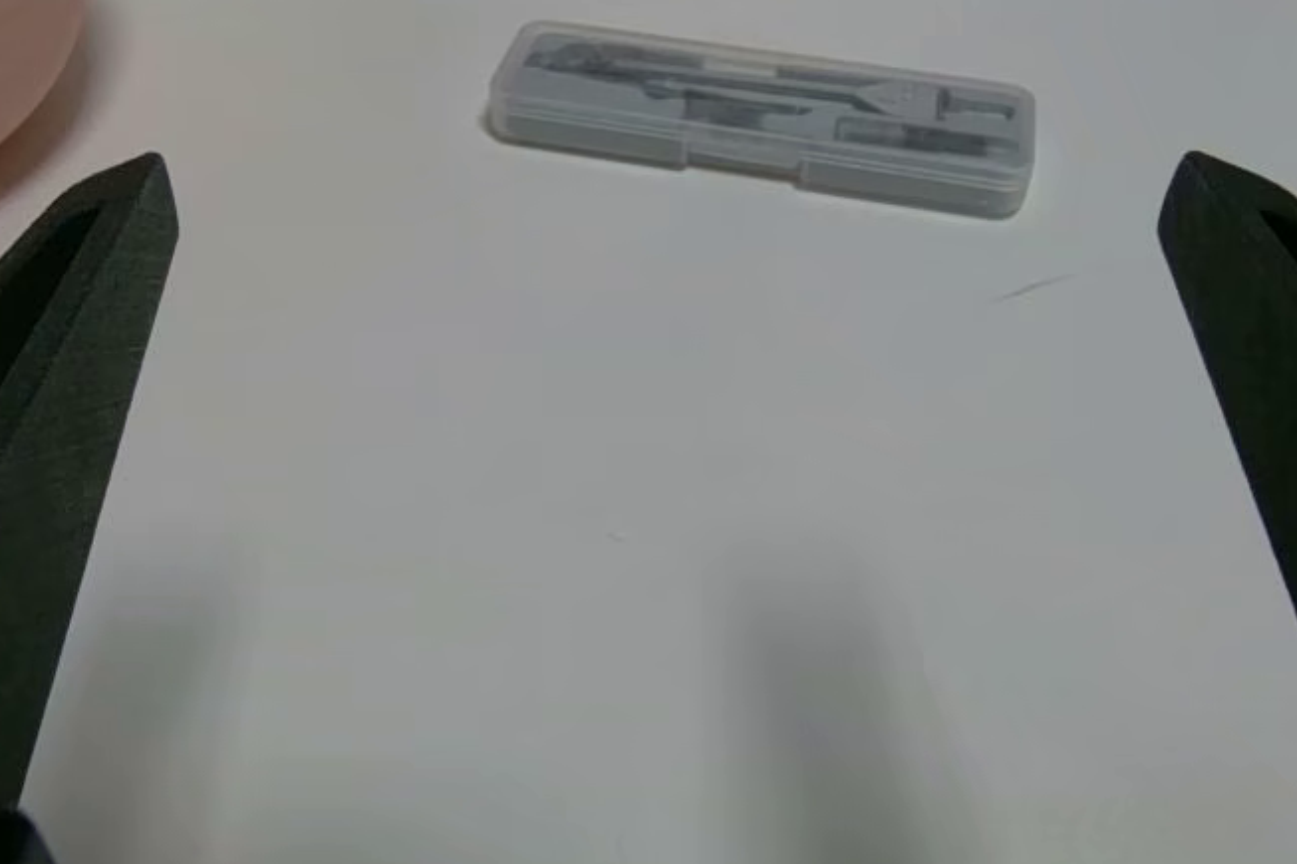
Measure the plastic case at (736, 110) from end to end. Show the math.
Actual span ~ 12.9 cm
Opposite edges: (496, 73), (1035, 158)
Span in the image = sqrt((1035 - 496)**2 + (158 - 73)**2) = 546 px
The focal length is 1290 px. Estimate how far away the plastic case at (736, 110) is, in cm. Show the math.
Depth = focal length * actual span / span in the image = 1290 * 12.9 / 546 = 30.5 cm
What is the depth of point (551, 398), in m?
0.256
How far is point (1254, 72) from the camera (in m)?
0.331
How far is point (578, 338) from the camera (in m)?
0.267
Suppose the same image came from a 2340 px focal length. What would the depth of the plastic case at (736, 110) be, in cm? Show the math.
Depth = focal length * actual span / span in the image = 2340 * 12.9 / 546 = 55.3 cm
